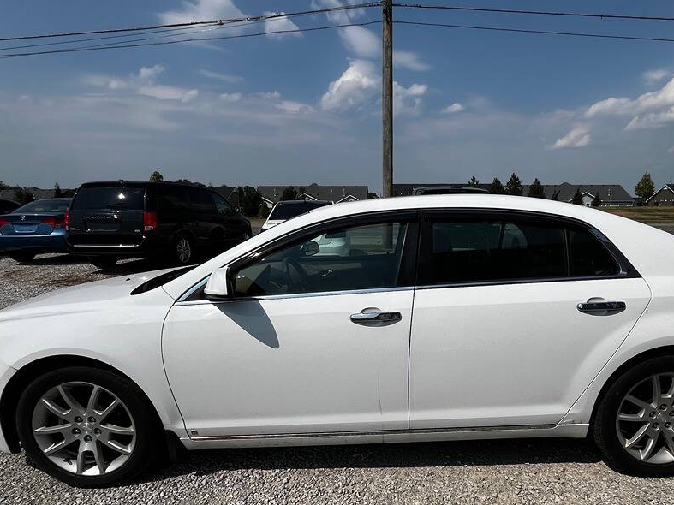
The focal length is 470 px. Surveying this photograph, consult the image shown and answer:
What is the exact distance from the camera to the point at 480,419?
2.45m

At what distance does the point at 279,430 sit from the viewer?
2.61 metres

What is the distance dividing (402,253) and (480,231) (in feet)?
1.54

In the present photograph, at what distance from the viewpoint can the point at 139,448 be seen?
2.74 metres

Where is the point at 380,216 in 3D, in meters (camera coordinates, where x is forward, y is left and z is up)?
(2.73, -0.27, 0.20)

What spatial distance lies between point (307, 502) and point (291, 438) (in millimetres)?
349

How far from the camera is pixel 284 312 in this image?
256 cm

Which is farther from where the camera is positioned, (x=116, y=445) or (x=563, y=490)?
(x=116, y=445)

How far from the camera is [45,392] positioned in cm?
283

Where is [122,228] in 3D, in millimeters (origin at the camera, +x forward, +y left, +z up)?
(9209, 3707, 344)

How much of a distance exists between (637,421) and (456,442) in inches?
45.2

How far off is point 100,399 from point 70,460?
45cm

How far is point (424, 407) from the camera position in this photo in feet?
8.14

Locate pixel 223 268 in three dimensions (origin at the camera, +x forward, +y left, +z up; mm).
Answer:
(2635, 579, -101)

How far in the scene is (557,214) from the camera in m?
2.60

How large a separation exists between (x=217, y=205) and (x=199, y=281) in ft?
29.2

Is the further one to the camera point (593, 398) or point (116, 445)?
point (116, 445)

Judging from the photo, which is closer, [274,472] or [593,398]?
[593,398]

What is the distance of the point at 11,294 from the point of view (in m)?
8.47

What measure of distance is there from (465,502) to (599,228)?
172 centimetres

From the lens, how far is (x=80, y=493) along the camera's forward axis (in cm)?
281
